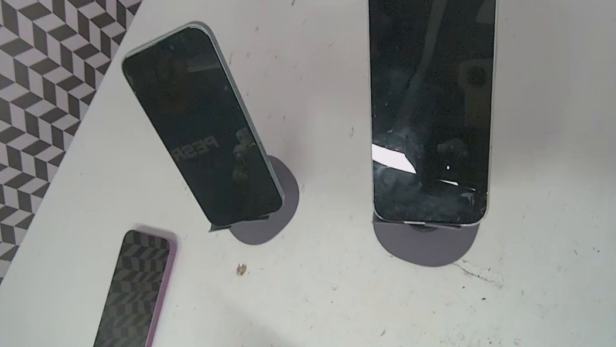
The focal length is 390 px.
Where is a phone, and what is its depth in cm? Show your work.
Location: (177, 72)
Edge pixels: (160, 37), (251, 219)
Span in the image = sqrt((251 - 160)^2 + (219 - 37)^2) = 203 px
True span: about 14.7 cm
Distance from the camera = focal length * true span / span in the image = 390 * 14.7 / 203 = 28.2 cm
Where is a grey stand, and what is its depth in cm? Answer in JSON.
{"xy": [427, 246], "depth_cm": 31.9}
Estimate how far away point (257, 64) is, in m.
0.439
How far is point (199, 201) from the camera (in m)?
0.331
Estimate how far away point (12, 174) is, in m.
0.559
